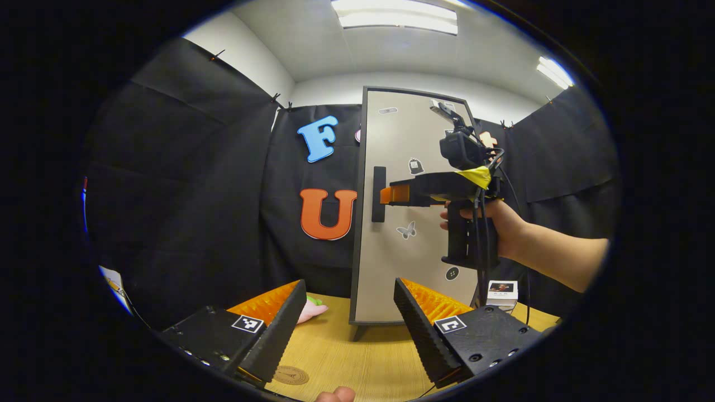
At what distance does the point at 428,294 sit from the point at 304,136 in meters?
1.160

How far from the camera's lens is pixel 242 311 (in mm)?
74

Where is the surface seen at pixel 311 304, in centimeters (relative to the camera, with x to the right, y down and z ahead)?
(-15.7, 41.2, 52.4)

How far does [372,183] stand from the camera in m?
0.440

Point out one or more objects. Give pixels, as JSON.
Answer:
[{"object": "coaster", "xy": [290, 374]}, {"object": "desk", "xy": [358, 362]}]

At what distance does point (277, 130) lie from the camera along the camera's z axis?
103.8cm

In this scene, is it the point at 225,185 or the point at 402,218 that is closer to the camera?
the point at 402,218

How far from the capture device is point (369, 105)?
0.493 metres

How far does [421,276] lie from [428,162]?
0.336m

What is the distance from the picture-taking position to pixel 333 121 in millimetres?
1067

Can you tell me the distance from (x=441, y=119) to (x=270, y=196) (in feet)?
3.072

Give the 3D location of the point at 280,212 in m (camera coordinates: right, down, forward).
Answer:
(-0.415, 0.065, 0.928)

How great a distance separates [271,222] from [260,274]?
0.370 metres

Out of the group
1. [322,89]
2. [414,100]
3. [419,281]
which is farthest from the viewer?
[322,89]

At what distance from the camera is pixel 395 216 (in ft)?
1.380

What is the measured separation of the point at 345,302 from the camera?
73.8 cm

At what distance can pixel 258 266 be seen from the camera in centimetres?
85.7

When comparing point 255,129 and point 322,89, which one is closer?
point 255,129
